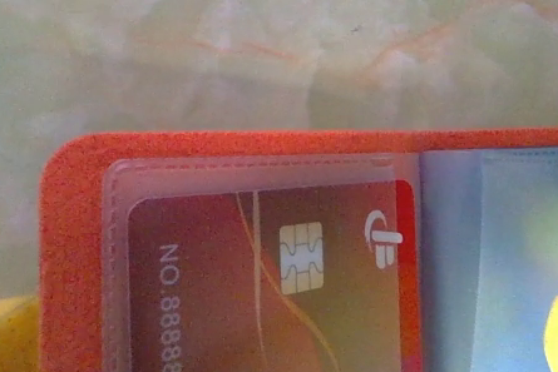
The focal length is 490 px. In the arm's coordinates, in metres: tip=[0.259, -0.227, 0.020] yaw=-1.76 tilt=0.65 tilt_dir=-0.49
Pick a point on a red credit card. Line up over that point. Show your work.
Red credit card: pixel (276, 320)
Where the gripper would land: (300, 288)
Gap right in the picture ~ -0.007 m
Gap up in the picture ~ -0.001 m
Picture right, in the arm's axes = (cos(yaw), sin(yaw)) = (cos(-1.76), sin(-1.76)) = (-0.188, -0.982)
Picture up, in the arm's axes = (-sin(yaw), cos(yaw)) = (0.982, -0.188)
Move = gap right * picture right + gap up * picture up = -0.007 * (-0.188, -0.982) + (-0.001) * (0.982, -0.188) = (0.000, 0.007) m
Target = tip + move = (0.259, -0.227) + (0.000, 0.007) = (0.259, -0.220) m
Length of the move = sqrt(0.000**2 + 0.007**2) = 0.007 m
Lined up already (within 0.02 m)? 0.007 < 0.02, so yes
